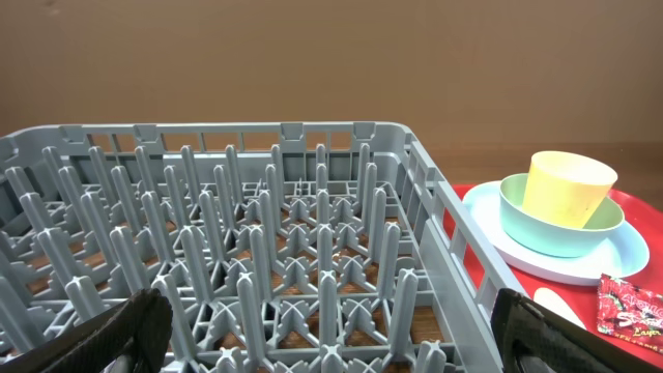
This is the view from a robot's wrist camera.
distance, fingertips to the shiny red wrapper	33 cm
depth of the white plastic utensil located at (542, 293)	31 cm
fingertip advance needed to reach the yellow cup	22 cm
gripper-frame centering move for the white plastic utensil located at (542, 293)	20 cm right; 15 cm down
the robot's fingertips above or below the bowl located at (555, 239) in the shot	below
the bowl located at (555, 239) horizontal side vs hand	right
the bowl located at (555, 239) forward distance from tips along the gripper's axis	21 cm
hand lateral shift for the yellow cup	23 cm right
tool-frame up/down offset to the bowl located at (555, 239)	12 cm down
